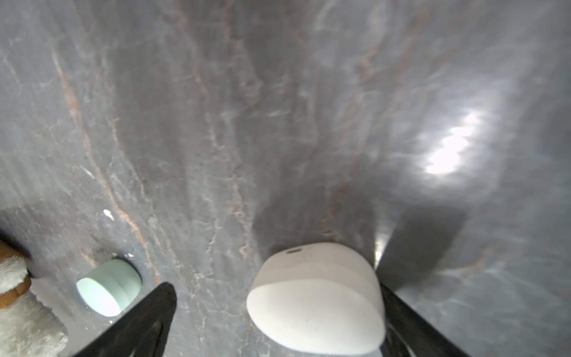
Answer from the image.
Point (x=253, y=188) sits 9.6cm from the camera.
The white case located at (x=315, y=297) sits 7.6cm from the camera.
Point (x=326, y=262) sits 8.0cm from the camera.
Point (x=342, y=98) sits 6.8cm from the camera.
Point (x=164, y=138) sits 10.4cm from the camera.
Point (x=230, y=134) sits 8.9cm from the camera.
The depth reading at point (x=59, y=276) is 26.6cm.
